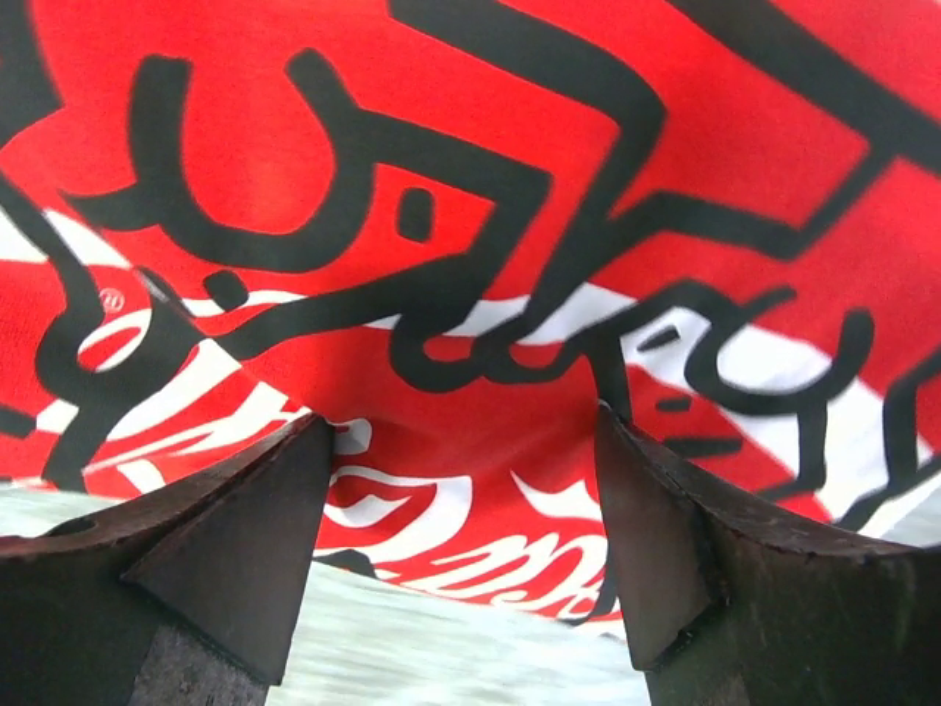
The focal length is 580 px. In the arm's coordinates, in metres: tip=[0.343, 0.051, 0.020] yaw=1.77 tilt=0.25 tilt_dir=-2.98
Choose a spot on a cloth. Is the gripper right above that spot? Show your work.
Cloth: pixel (438, 227)
Where the gripper would land: (461, 421)
Error right in the picture ≈ -0.003 m
Error up in the picture ≈ 0.057 m
Picture right, in the arm's axes = (cos(yaw), sin(yaw)) = (cos(1.77), sin(1.77)) = (-0.198, 0.980)
Picture up, in the arm's axes = (-sin(yaw), cos(yaw)) = (-0.980, -0.198)
Move = error right × picture right + error up × picture up = -0.003 × (-0.198, 0.980) + 0.057 × (-0.980, -0.198) = (-0.055, -0.014) m
Target = tip + move = (0.343, 0.051) + (-0.055, -0.014) = (0.288, 0.037) m
Length of the move = √((-0.055)² + (-0.014)²) = 0.057 m
Lined up (within 0.02 m)? 0.057 ≥ 0.02, so no
